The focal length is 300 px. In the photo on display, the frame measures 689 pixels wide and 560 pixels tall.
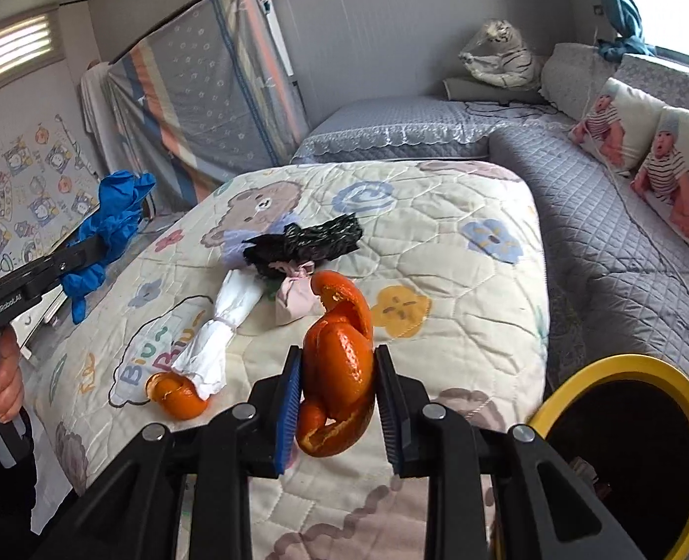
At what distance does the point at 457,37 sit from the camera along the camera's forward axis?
152.5 cm

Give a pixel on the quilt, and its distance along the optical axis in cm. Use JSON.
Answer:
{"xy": [463, 311], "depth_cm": 26.1}

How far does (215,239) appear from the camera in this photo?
511 mm

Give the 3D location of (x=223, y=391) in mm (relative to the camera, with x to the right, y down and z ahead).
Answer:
(-117, 108, 264)

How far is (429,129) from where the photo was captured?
4.055 feet

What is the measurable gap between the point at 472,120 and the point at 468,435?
59.90 inches

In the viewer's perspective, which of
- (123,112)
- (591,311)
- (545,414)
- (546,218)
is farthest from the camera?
(123,112)

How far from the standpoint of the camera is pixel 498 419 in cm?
19.0

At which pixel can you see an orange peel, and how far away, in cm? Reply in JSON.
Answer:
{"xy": [336, 370], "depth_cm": 10.2}

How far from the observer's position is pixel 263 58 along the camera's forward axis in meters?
1.491

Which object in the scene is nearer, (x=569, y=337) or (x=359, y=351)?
(x=359, y=351)

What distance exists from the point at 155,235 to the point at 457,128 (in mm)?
2379

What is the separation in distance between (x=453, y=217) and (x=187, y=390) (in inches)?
14.46

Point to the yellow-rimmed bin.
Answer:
[625, 458]

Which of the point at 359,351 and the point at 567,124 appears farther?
the point at 567,124

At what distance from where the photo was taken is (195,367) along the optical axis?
0.250 meters

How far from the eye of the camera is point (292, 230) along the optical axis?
1.007 ft

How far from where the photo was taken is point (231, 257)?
401mm

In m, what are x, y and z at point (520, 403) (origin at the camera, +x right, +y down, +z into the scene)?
(0.147, 0.103, 0.206)

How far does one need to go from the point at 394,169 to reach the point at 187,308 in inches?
16.97
